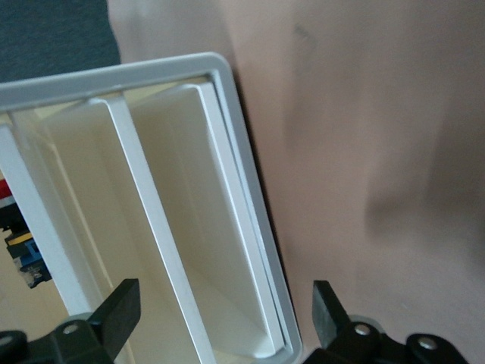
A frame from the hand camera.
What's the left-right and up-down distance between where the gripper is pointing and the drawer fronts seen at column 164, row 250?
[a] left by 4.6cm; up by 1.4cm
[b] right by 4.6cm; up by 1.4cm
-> [a] left by 4.6cm; up by 1.4cm
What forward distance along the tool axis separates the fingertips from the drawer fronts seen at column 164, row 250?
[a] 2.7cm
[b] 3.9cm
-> [b] 3.9cm
